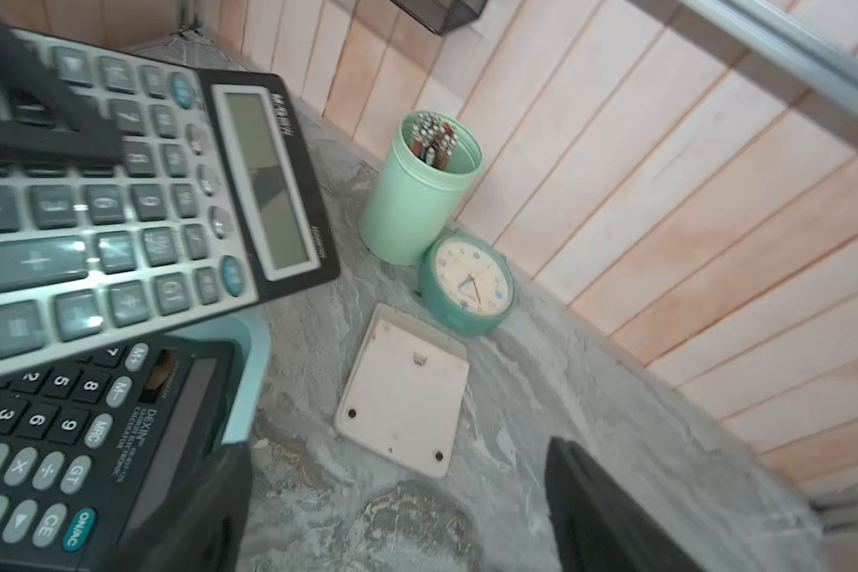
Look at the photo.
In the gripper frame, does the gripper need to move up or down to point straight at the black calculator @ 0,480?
Down.
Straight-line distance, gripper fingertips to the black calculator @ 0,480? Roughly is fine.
Approximately 10 inches.
